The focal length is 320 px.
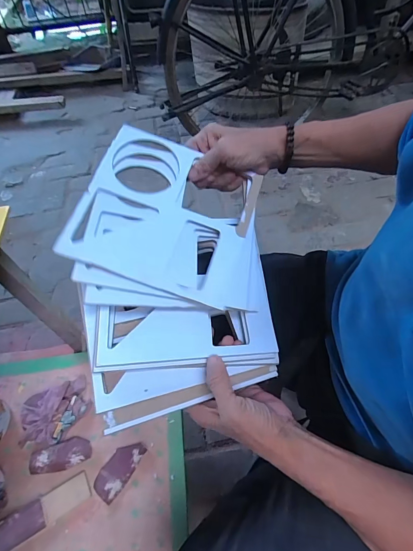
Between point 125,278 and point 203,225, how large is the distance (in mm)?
119

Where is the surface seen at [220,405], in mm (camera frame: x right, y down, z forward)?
(14, 129, 321)

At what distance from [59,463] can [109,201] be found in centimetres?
46.6

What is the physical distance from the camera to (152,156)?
1.438 feet

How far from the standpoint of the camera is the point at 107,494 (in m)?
0.543

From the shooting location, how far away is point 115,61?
6.359 feet

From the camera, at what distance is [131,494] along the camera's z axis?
545 mm

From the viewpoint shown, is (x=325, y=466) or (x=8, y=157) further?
(x=8, y=157)

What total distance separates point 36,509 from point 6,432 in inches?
6.73

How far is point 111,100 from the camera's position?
1.793 m

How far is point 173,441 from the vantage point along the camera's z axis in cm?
58.0

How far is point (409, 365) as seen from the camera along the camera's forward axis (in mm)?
258

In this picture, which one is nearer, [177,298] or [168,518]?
[177,298]

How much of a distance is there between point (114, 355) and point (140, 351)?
0.028m

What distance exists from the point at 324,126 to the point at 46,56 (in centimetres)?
227.6

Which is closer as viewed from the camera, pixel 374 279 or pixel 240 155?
pixel 374 279

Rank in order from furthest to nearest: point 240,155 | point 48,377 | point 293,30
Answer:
point 293,30, point 48,377, point 240,155

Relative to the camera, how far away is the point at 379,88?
55.13 inches

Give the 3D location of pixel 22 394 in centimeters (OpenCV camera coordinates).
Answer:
(-38.0, 24.6, 66.8)

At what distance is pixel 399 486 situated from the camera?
0.300m

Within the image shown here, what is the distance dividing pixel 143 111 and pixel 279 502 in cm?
186.0

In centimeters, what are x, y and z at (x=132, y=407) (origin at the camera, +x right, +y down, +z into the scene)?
(-7.9, 14.0, 34.3)

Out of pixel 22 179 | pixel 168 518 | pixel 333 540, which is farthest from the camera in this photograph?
pixel 22 179
